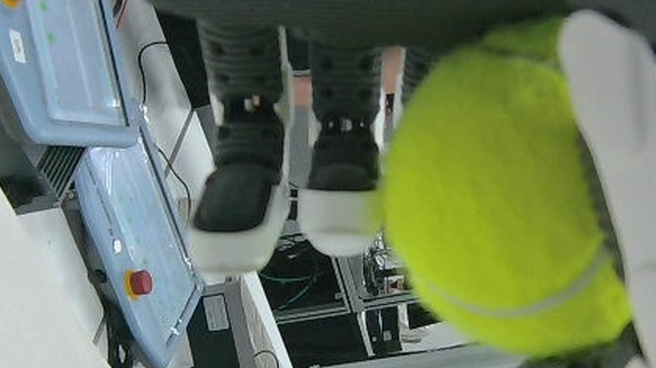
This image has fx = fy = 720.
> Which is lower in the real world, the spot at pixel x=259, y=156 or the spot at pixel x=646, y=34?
It's the spot at pixel x=259, y=156.
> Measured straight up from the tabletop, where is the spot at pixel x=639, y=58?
It's 35.1 centimeters up.
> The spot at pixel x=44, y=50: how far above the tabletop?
Its height is 0.0 centimeters.
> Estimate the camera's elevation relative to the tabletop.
It's 33.0 centimeters up.
